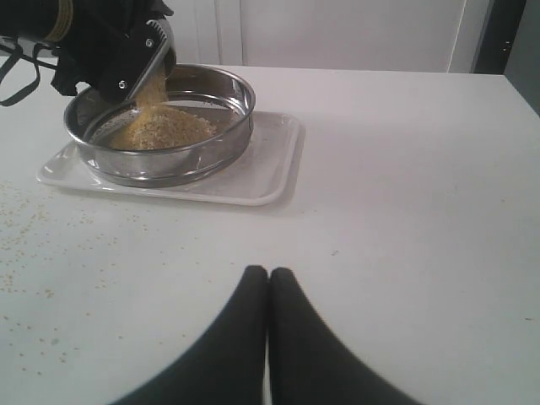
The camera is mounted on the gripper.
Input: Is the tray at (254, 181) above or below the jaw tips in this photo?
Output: above
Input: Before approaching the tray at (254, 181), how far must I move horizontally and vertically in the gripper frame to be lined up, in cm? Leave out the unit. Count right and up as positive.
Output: (-1.2, -8.3)
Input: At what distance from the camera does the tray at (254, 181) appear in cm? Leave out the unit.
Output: 45.1
